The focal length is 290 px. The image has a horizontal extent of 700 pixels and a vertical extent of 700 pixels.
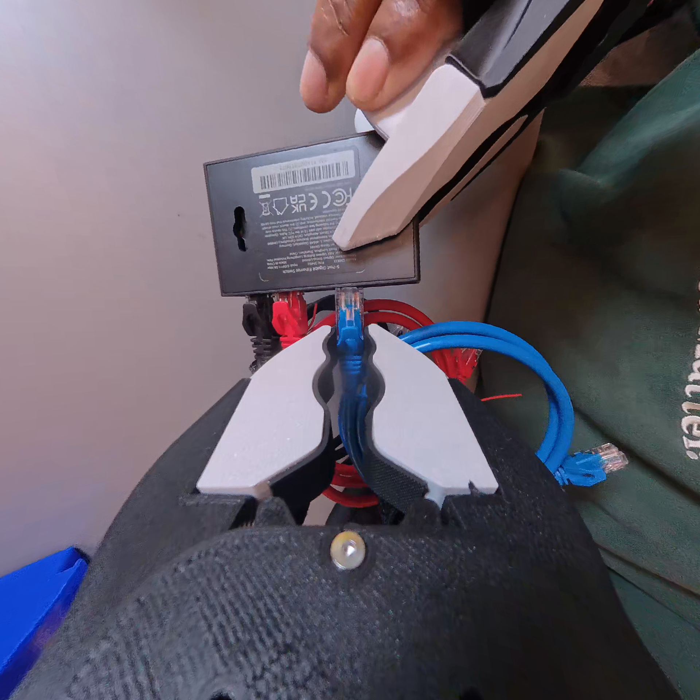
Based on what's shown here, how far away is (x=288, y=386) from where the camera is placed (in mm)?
91

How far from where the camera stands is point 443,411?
0.08 m

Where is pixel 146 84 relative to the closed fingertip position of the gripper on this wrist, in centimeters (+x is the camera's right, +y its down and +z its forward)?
(-10.7, -13.1, 1.0)

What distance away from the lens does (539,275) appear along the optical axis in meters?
0.24

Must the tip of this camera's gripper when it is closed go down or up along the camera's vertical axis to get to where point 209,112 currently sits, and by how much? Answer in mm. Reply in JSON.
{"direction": "up", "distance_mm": 126}

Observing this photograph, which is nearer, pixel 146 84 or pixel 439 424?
pixel 439 424

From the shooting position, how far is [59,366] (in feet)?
0.56

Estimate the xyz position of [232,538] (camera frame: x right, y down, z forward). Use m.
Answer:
(-0.020, 0.033, 0.051)

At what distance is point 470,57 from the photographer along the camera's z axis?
0.07m

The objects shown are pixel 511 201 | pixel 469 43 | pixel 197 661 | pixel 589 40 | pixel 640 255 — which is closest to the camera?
pixel 197 661

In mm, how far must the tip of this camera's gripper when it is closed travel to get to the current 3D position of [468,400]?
72

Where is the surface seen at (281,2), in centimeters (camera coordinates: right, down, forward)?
(-3.9, -19.7, 16.6)

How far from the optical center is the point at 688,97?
0.19m

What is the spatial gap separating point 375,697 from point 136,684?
3.0 cm

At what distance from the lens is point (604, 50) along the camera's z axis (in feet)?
0.35

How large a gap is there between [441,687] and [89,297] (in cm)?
22.0

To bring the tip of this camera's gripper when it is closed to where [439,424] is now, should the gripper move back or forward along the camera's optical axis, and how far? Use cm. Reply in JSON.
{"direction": "back", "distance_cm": 6.5}

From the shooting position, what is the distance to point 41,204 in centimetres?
15.2

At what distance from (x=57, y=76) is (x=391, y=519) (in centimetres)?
33.9

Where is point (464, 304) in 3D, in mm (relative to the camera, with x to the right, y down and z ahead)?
(105, -42, 269)

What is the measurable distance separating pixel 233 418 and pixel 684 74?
34.8cm

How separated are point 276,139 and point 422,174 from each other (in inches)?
5.60

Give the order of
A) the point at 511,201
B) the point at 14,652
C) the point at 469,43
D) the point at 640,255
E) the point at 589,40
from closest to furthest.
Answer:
1. the point at 469,43
2. the point at 589,40
3. the point at 14,652
4. the point at 640,255
5. the point at 511,201

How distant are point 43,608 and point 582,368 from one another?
0.36 meters

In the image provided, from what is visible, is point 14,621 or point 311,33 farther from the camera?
point 14,621

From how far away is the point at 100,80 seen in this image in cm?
14.8
